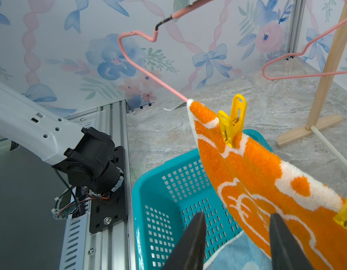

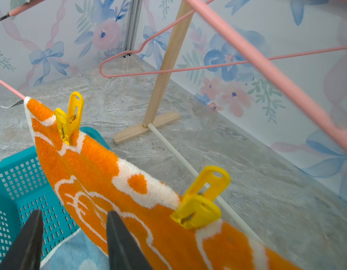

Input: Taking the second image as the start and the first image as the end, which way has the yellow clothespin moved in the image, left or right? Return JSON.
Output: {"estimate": "right"}
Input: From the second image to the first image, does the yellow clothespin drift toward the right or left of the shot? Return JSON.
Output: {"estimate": "right"}
